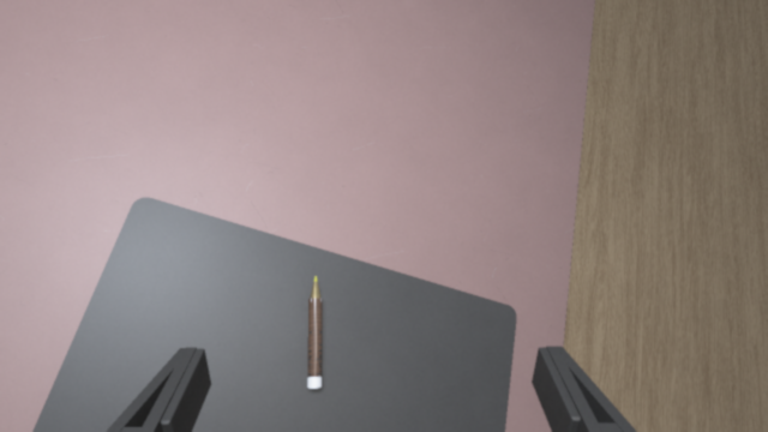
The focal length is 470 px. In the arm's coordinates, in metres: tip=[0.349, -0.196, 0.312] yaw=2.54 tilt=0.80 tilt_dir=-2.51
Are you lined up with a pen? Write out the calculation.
Pen: at (315, 337)
Spot straight below the gripper: (265, 361)
Offset right in the image: about 0.036 m
Offset up in the image: about 0.017 m
Image right, in the arm's axes = (cos(yaw), sin(yaw)) = (cos(2.54), sin(2.54)) = (-0.824, 0.566)
Image up, in the arm's axes = (-sin(yaw), cos(yaw)) = (-0.566, -0.824)
Move = offset right * image right + offset up * image up = 0.036 * (-0.824, 0.566) + 0.017 * (-0.566, -0.824) = (-0.039, 0.006) m
Target = tip + move = (0.349, -0.196) + (-0.039, 0.006) = (0.310, -0.190) m
Length of the move = sqrt((-0.039)^2 + 0.006^2) = 0.039 m
Lined up (within 0.02 m)? 0.039 >= 0.02, so no
